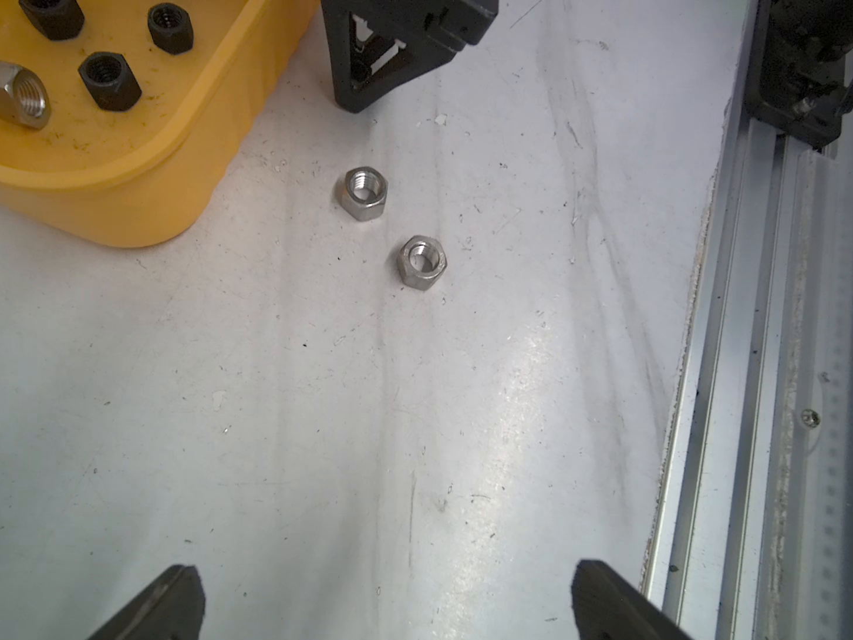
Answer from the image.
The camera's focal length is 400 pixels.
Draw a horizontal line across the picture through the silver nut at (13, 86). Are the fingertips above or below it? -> Below.
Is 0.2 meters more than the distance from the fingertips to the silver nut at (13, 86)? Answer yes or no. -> No.
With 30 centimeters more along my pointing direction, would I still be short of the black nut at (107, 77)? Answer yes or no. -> No.
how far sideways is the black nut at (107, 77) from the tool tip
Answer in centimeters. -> 13.7 centimeters left.
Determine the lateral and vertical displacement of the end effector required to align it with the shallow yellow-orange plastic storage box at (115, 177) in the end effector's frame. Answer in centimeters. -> 8.8 centimeters left and 7.7 centimeters up.
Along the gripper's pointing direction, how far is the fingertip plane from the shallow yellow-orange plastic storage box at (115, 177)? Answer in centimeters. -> 8.5 centimeters.
